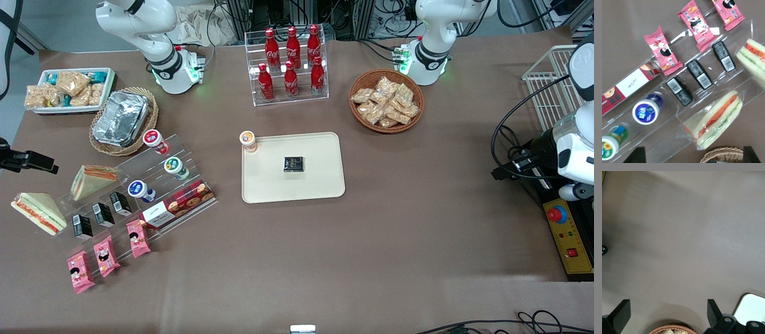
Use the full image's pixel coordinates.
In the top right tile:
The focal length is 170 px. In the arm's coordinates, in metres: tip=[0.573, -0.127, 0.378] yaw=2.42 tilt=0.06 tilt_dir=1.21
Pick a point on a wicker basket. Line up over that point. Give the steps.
Wicker basket: pixel (713, 157)
Where the gripper would land: (701, 85)
Error right in the picture ≈ 0.034 m
Error up in the picture ≈ -0.242 m
Picture right, in the arm's axes = (cos(yaw), sin(yaw)) = (cos(2.42), sin(2.42)) = (-0.751, 0.661)
Picture up, in the arm's axes = (-sin(yaw), cos(yaw)) = (-0.661, -0.751)
Move = error right × picture right + error up × picture up = 0.034 × (-0.751, 0.661) + (-0.242) × (-0.661, -0.751) = (0.134, 0.204) m
Goal = tip + move = (0.573, -0.127) + (0.134, 0.204) = (0.707, 0.077) m
Distance to move = √(0.134² + 0.204²) = 0.244 m
Lined up already (within 0.02 m)? 0.244 ≥ 0.02, so no
